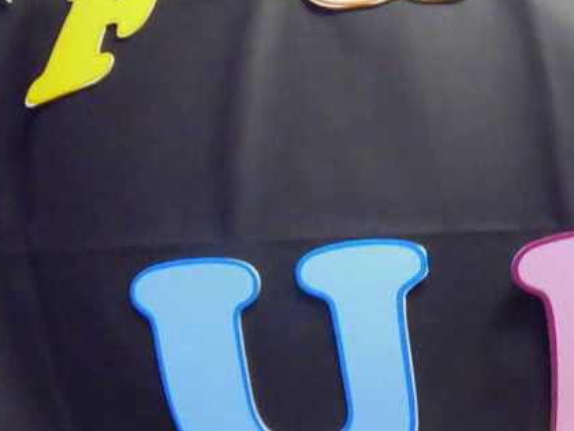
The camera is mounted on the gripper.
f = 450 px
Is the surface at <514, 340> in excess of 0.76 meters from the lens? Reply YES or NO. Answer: NO
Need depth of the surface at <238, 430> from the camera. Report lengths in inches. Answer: Around 16.0 inches.
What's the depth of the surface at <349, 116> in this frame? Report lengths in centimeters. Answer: About 43.5 centimeters.
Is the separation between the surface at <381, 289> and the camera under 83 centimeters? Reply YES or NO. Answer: YES
